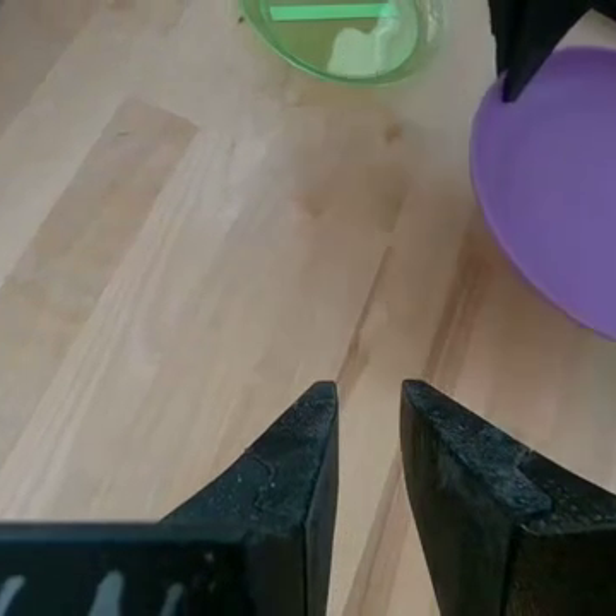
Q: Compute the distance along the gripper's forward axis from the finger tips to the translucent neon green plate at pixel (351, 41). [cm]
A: 34.6 centimeters
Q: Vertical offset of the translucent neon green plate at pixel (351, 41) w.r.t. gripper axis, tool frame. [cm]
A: 10.4 centimeters up
